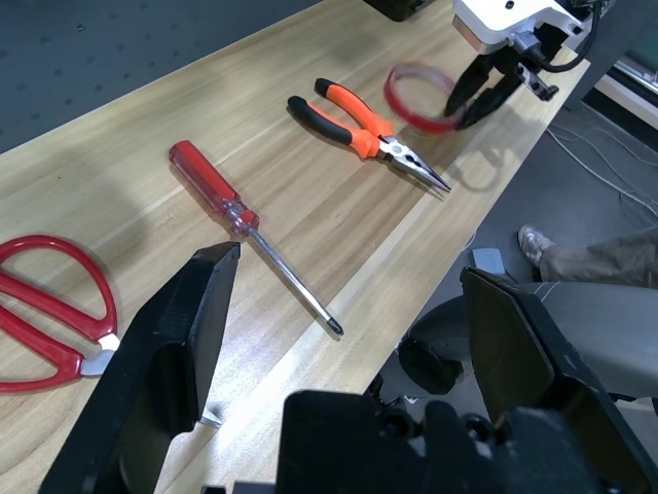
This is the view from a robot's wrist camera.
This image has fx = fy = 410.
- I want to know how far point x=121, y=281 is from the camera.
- ~26.7cm
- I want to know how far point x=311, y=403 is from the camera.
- ~6.2cm
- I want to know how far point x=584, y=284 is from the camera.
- ~36.0cm
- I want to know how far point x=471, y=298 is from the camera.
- ~11.6cm
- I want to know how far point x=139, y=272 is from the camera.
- ~27.2cm
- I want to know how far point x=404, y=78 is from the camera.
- ~42.2cm
